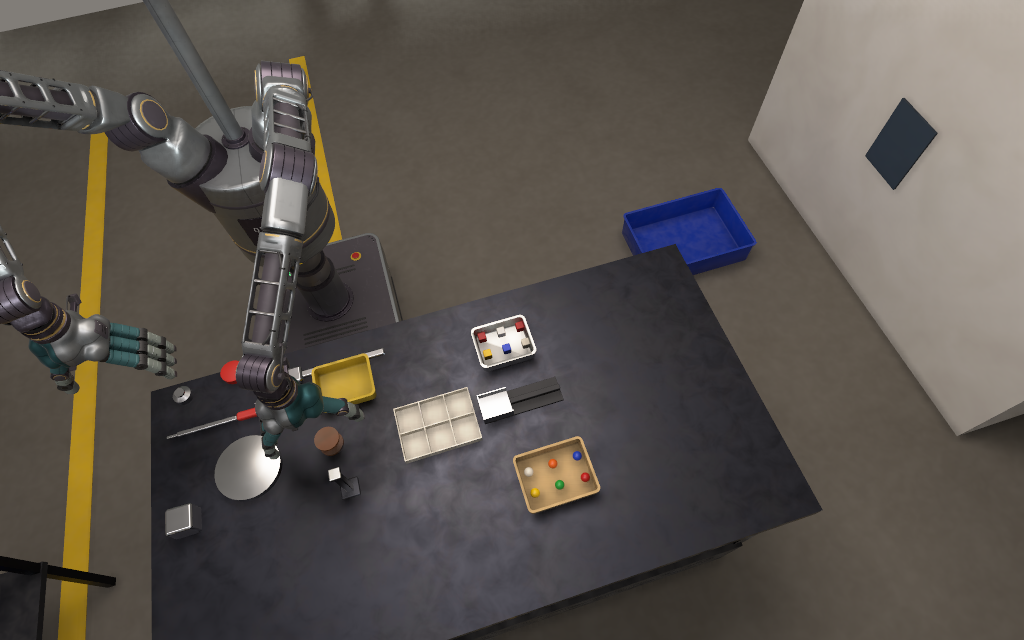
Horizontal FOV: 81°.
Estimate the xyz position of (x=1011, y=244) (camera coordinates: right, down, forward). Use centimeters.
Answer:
(168.7, -25.5, 202.1)

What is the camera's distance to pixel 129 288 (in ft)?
9.906

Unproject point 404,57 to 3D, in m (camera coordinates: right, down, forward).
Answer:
(-0.685, -1.674, 3.815)

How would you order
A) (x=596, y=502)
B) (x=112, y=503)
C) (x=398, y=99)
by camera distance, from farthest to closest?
(x=398, y=99)
(x=112, y=503)
(x=596, y=502)

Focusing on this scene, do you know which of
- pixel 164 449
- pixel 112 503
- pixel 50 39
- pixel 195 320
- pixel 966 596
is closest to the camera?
pixel 164 449

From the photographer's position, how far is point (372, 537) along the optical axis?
1.561 metres

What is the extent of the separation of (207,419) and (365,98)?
8.226ft

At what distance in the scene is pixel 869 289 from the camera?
274.0 centimetres

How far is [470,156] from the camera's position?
336.9 centimetres

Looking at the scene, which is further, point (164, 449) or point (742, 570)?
point (742, 570)

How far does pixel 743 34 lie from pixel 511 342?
3.092 metres

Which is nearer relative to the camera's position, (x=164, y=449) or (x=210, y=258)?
(x=164, y=449)

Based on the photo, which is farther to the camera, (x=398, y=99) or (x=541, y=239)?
(x=398, y=99)

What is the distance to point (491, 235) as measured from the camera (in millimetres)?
3091

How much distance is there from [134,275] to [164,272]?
153 millimetres

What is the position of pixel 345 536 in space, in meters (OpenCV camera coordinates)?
(-0.435, 0.566, 1.565)

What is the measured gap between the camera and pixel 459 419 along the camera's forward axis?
5.601 ft

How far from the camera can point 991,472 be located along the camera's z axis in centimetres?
240.5

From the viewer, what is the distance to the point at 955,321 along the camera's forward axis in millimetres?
2329

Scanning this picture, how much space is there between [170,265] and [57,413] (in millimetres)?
851

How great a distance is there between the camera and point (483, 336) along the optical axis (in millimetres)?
1807

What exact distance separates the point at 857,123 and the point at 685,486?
6.146 ft

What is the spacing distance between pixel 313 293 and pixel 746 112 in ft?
8.630
